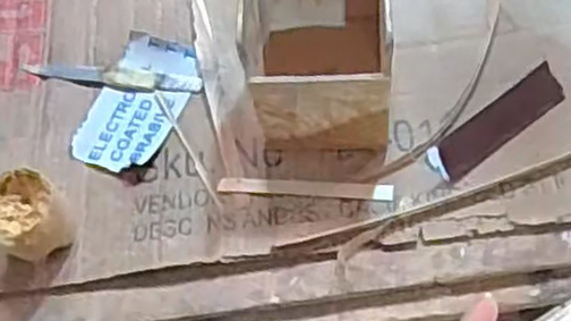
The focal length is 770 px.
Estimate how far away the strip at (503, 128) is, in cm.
63.6
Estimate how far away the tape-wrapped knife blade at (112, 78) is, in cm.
68.4
